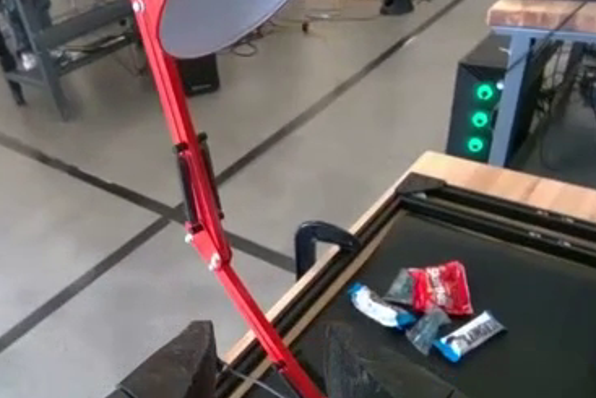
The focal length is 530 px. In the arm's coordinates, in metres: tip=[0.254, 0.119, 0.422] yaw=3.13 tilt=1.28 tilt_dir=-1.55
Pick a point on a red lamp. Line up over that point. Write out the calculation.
Red lamp: at (203, 0)
Spot straight below the gripper: below the picture
Error right in the picture ≈ -0.021 m
Error up in the picture ≈ 0.255 m
Picture right, in the arm's axes = (cos(yaw), sin(yaw)) = (cos(3.13), sin(3.13)) = (-1.000, 0.012)
Picture up, in the arm's axes = (-sin(yaw), cos(yaw)) = (-0.012, -1.000)
Move = error right · picture right + error up · picture up = -0.021 · (-1.000, 0.012) + 0.255 · (-0.012, -1.000) = (0.018, -0.255) m
Target = tip + move = (0.254, 0.119) + (0.018, -0.255) = (0.272, -0.136) m
Distance to move = √(0.018² + (-0.255)²) = 0.256 m
Lined up to begin with (within 0.02 m)? 0.256 ≥ 0.02, so no
